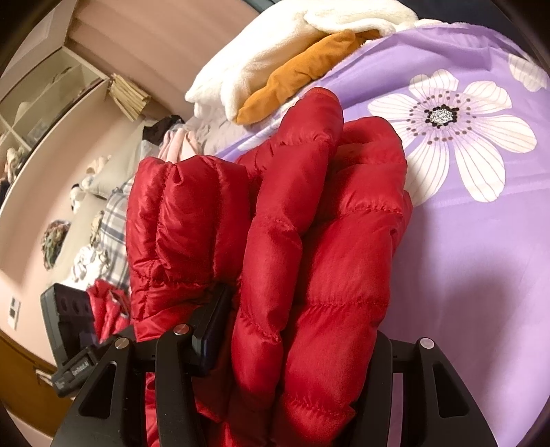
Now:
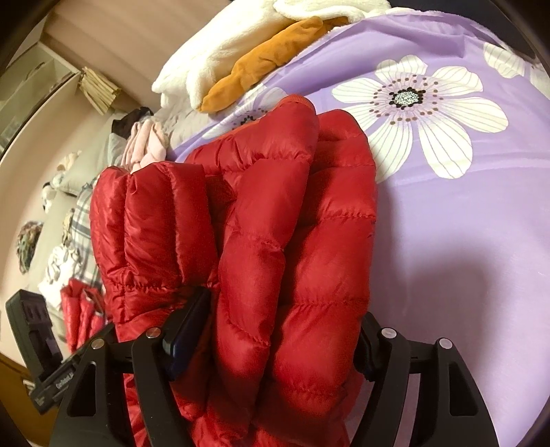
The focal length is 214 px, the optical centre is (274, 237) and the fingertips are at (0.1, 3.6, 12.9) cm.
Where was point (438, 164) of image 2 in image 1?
[474, 187]
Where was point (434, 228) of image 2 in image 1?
[469, 252]
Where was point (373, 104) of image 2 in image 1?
[409, 121]
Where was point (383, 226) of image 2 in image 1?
[422, 248]
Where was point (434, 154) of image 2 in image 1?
[470, 177]
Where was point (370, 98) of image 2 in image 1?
[406, 116]
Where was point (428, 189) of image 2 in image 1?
[465, 212]
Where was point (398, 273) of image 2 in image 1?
[433, 296]
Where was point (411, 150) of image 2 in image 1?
[448, 172]
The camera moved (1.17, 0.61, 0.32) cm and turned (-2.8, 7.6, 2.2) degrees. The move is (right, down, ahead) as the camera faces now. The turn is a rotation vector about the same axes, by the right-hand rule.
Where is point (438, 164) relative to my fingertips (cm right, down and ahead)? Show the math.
In image 1: (474, 187)
Lens distortion: too large to triangulate
Depth by eye ≈ 12.3 cm
Right of the camera ≈ 12.8 cm
Down from the camera ≈ -5.6 cm
Offset = (right, down, depth) − fingertips = (12.8, -5.6, 12.3) − (0.1, 3.6, 12.9) = (12.7, -9.2, -0.6) cm
Would closing now pinch that exact spot? no
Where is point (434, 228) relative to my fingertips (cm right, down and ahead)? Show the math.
In image 1: (469, 252)
Lens distortion: too large to triangulate
Depth by eye ≈ 11.2 cm
Right of the camera ≈ 10.6 cm
Down from the camera ≈ -0.6 cm
Offset = (right, down, depth) − fingertips = (10.6, -0.6, 11.2) − (0.1, 3.6, 12.9) = (10.5, -4.2, -1.7) cm
Would closing now pinch that exact spot? no
